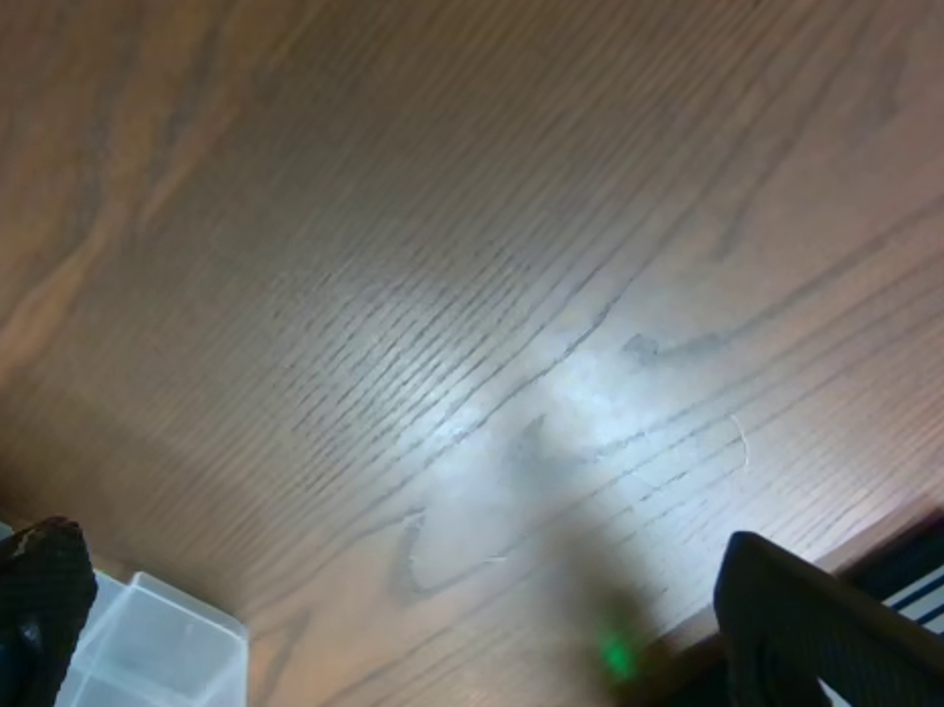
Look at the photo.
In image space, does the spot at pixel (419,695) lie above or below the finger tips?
Below.

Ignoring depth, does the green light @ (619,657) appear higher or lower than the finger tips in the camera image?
Lower.

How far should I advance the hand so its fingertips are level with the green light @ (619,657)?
Approx. 7.3 inches.

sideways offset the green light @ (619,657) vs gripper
Right 4.9 inches.

